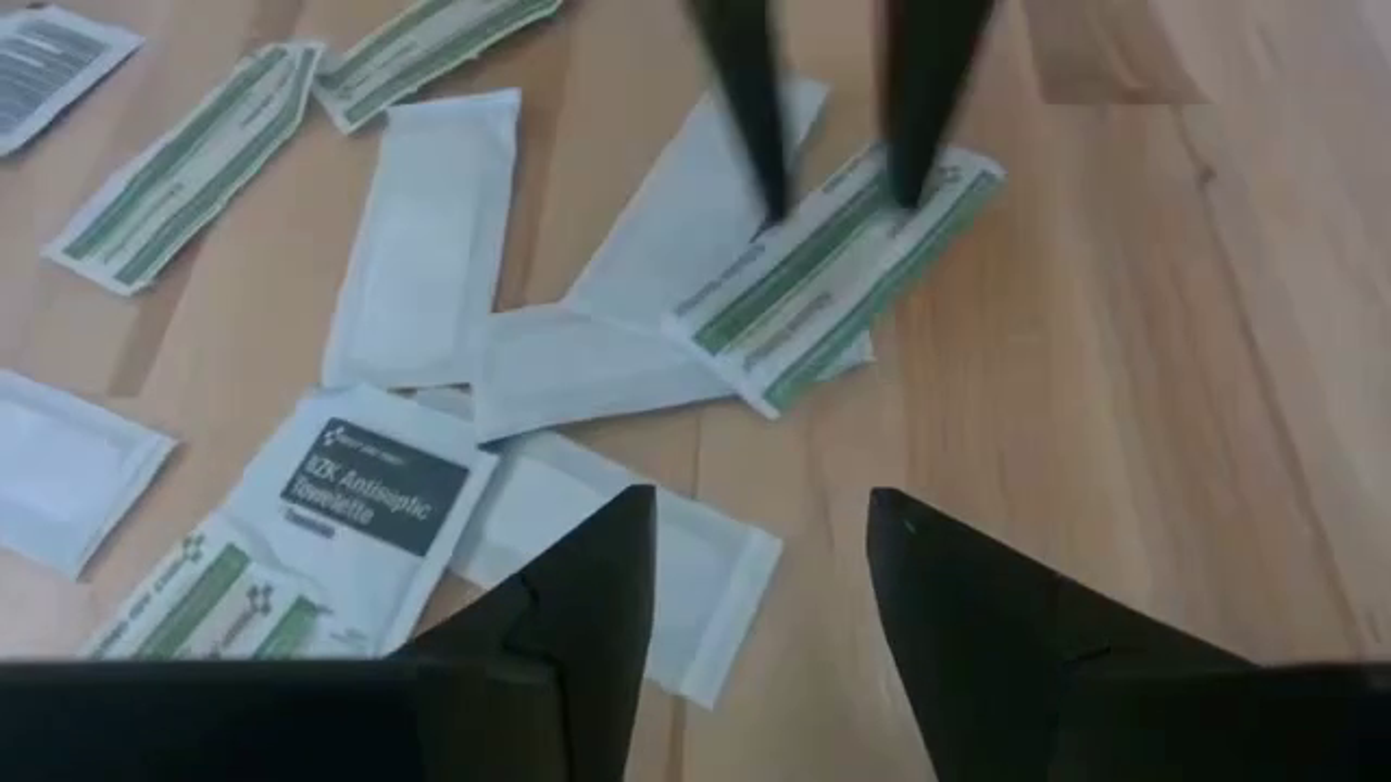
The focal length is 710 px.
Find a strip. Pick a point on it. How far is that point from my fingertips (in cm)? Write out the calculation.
Where the fingertips would meet: pixel (772, 509), depth: about 10.9 cm
Strip: pixel (170, 187), depth: about 18.7 cm
Ahead = object depth - fingertip depth = 18.7 - 10.9 = 7.8 cm
Right of the fingertips: about -15.4 cm
Down from the fingertips: about -7.3 cm
Distance = sqrt(ahead^2 + right^2 + down^2) = sqrt(7.8^2 + (-15.4)^2 + (-7.3)^2) = 18.7 cm
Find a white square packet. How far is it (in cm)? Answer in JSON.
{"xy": [418, 289], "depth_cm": 16.7}
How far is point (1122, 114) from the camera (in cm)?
17.9
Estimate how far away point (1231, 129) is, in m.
0.17
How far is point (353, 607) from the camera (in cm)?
13.8
